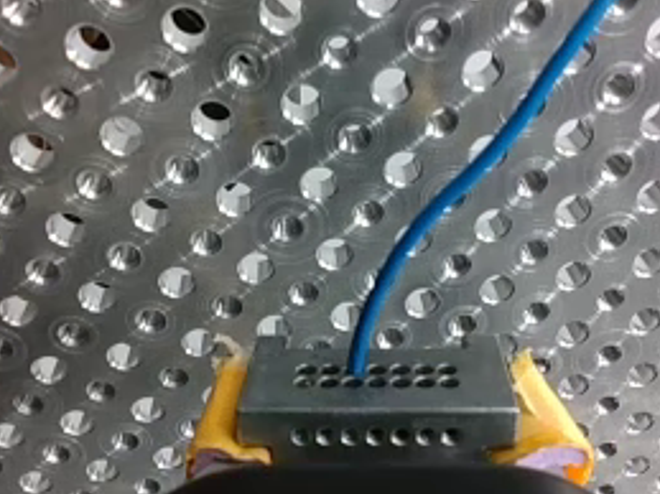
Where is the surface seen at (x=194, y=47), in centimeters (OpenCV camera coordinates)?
(-2.8, -4.2, 16.5)

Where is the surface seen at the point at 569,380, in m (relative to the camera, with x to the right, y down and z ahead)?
(0.072, 0.040, 0.225)

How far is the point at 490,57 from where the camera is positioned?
0.17 meters

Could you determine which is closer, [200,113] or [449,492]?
[449,492]

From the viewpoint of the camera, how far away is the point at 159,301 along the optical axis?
7.86 inches

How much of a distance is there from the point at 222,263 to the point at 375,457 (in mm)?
92

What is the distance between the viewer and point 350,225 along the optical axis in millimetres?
190

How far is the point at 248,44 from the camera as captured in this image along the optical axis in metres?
0.17

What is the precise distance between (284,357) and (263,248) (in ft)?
0.23

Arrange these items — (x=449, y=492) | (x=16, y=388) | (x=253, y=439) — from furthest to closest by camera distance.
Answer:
(x=16, y=388) → (x=253, y=439) → (x=449, y=492)

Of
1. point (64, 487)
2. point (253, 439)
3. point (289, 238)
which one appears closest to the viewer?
point (253, 439)

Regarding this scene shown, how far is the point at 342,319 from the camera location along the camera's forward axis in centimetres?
20.7

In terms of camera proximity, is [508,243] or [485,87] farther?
[508,243]

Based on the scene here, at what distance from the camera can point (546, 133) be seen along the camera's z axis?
7.07 inches

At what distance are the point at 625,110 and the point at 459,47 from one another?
4.3 cm

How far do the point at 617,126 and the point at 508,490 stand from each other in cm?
12.4

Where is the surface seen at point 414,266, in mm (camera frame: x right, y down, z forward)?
(22, 5, 198)

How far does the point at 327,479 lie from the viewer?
8.2cm

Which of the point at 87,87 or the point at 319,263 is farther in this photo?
the point at 319,263

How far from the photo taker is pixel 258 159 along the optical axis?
18.0 cm

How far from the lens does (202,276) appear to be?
0.20m

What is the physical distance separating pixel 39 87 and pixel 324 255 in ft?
0.25

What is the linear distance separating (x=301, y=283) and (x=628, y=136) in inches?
3.47
